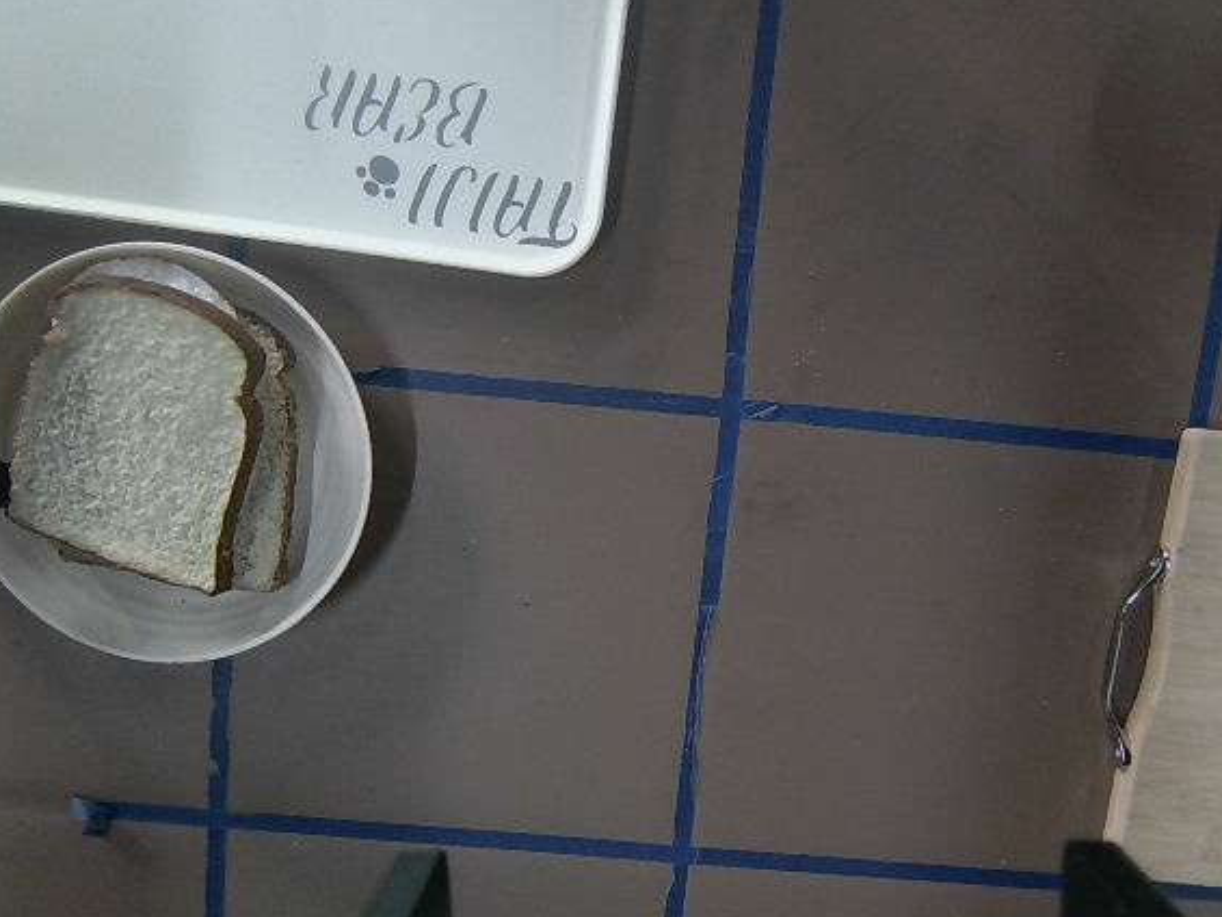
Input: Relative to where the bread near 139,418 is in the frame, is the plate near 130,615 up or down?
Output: down
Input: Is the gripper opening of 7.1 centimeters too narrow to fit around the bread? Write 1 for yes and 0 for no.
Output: 1
